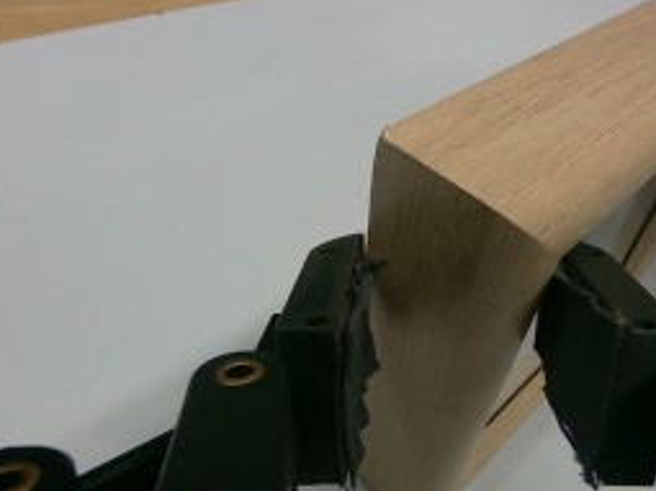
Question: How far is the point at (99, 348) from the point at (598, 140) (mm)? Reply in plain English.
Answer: Around 168 mm.

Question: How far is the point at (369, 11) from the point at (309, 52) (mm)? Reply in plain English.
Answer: Around 70 mm.

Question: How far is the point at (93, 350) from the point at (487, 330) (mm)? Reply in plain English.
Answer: Around 150 mm.

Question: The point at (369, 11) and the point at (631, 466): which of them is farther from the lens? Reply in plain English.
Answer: The point at (369, 11) is further.

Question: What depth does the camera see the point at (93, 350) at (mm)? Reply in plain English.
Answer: Maybe 192 mm.

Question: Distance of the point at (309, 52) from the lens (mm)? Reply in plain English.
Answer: Close to 327 mm.

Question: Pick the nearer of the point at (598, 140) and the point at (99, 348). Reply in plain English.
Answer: The nearer one is the point at (598, 140).

